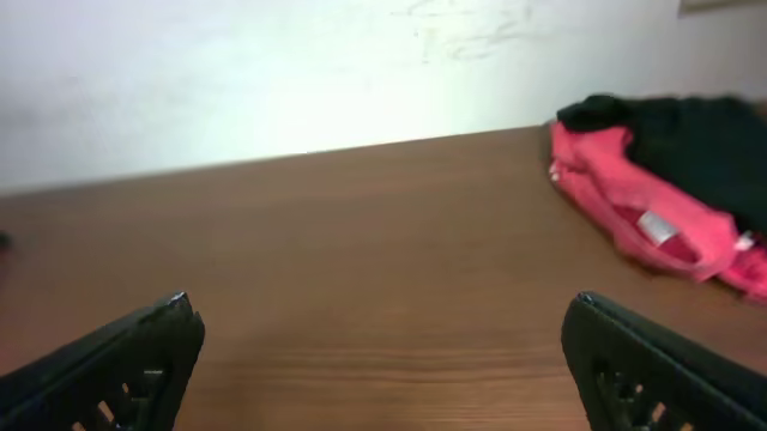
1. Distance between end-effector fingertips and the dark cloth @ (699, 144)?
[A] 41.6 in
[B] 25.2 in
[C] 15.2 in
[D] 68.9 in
C
